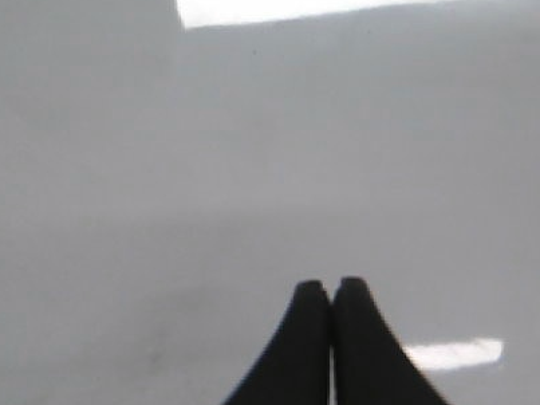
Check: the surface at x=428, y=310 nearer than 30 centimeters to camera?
Yes
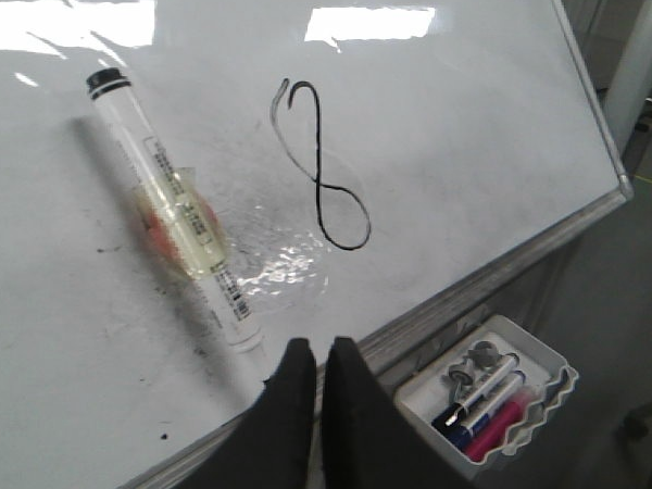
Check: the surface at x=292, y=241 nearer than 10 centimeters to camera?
No
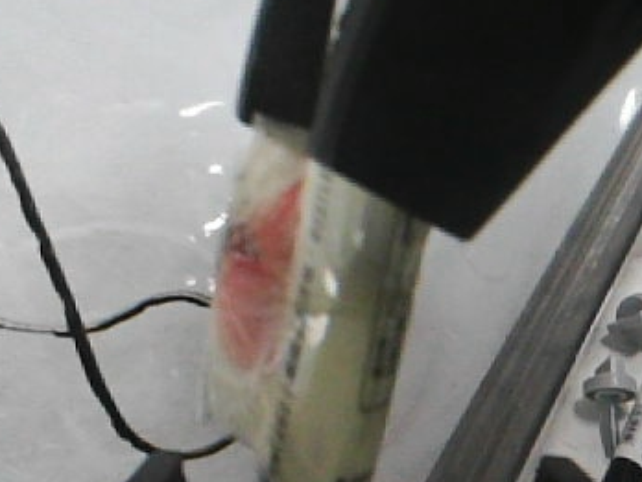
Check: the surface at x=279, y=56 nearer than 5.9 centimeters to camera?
No
